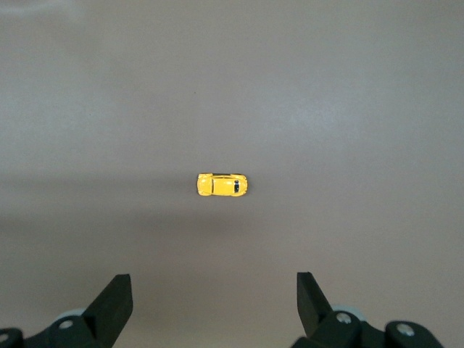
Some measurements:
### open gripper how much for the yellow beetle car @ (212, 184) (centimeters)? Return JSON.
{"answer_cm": 4.3}

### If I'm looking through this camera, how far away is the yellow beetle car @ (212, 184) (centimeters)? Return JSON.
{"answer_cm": 57.1}

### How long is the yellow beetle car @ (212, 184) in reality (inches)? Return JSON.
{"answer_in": 4.0}

